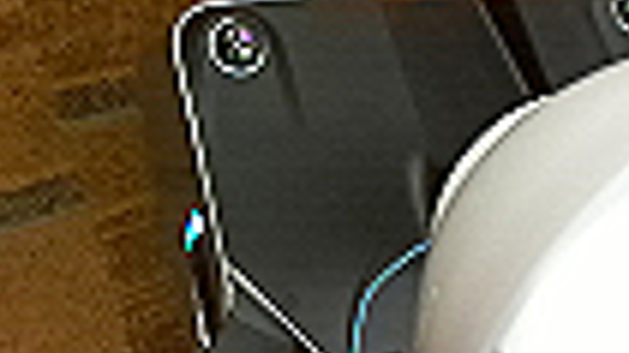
The spot at column 92, row 278 is at a depth of 70.0 centimeters.
Seen from the camera, the spot at column 38, row 74 lies at a depth of 71.6 centimeters.
The photo places the spot at column 20, row 338 at a depth of 67.0 centimeters.
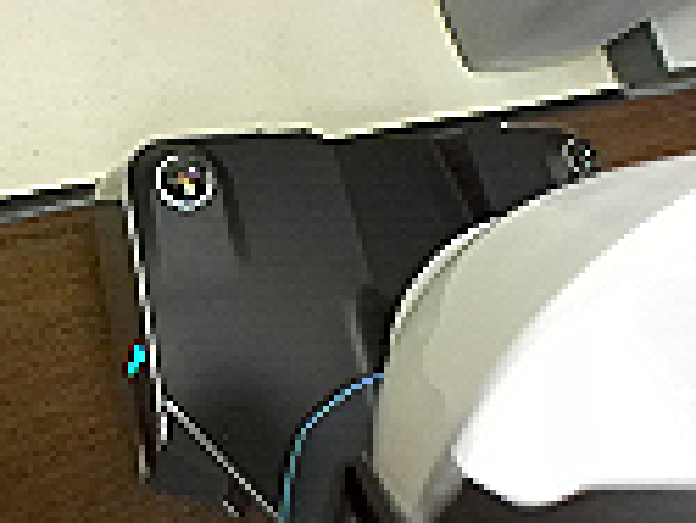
The spot at column 158, row 319 is at a depth of 42.3 centimeters.
Seen from the camera, the spot at column 559, row 58 lies at a depth of 104.1 centimeters.
The photo places the spot at column 86, row 180 at a depth of 72.4 centimeters.
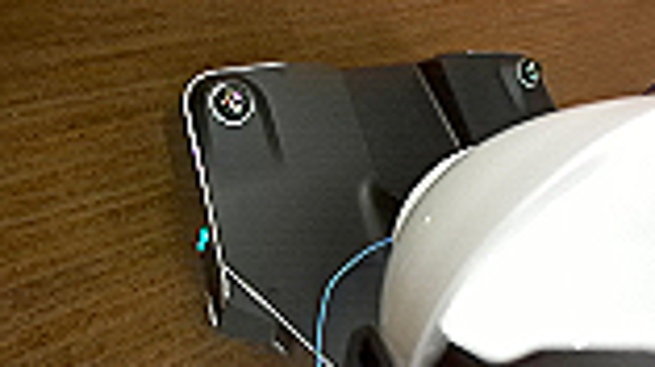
The spot at column 452, row 2 is at a depth of 105.2 centimeters.
Seen from the camera, the spot at column 581, row 27 lies at a depth of 122.3 centimeters.
The photo places the spot at column 594, row 135 at a depth of 14.4 centimeters.
